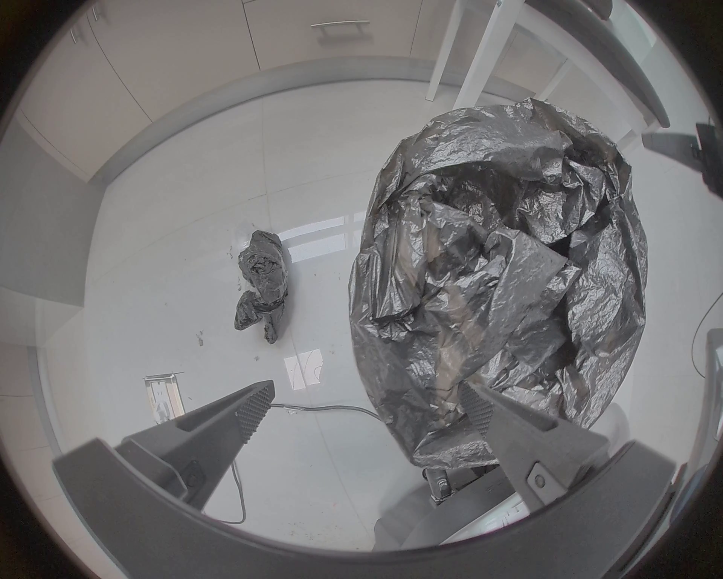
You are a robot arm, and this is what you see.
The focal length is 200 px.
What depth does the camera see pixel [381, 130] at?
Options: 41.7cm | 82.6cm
41.7cm
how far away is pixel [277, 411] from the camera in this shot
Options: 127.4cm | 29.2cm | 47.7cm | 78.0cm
29.2cm
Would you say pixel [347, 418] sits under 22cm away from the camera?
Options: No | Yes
No
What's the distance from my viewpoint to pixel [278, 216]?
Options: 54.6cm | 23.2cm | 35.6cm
35.6cm
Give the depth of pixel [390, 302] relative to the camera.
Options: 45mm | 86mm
86mm
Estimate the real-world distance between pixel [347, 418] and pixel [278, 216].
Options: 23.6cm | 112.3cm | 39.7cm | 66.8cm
39.7cm
